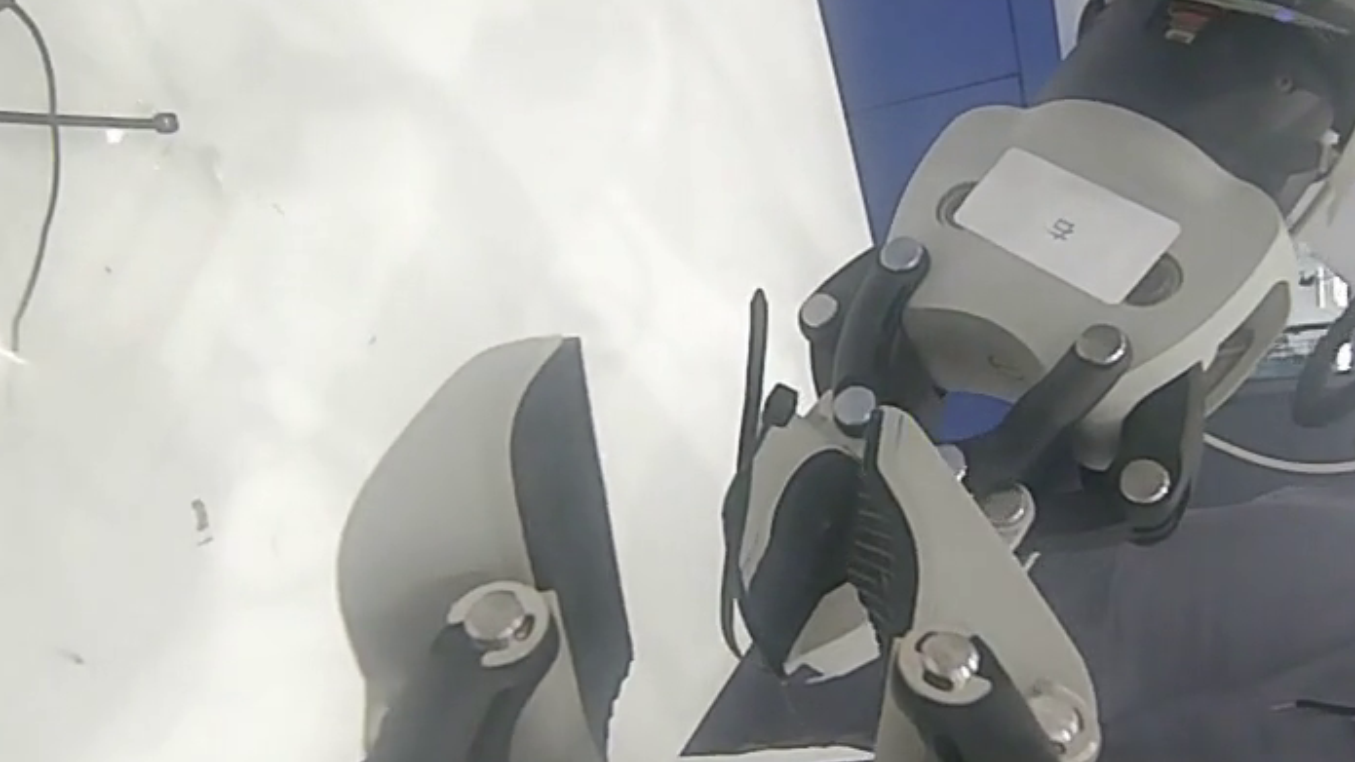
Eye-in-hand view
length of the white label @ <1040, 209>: 4 centimetres
